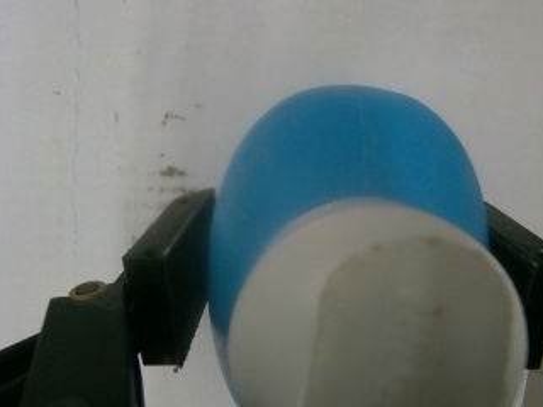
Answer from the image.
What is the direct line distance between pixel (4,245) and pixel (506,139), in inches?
Measured in 3D, the distance from pixel (4,245) to pixel (506,139) is 12.6 inches.
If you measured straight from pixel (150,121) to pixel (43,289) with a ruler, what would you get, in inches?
A string stretched from pixel (150,121) to pixel (43,289) would measure 5.2 inches.
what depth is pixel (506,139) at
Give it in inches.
The estimated depth of pixel (506,139) from the camera is 8.3 inches.
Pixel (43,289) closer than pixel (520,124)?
nope
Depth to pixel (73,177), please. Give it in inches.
Pixel (73,177) lies at roughly 9.3 inches from the camera.
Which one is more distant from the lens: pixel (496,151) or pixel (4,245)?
Between pixel (4,245) and pixel (496,151), the one that lies farther from the camera is pixel (4,245).
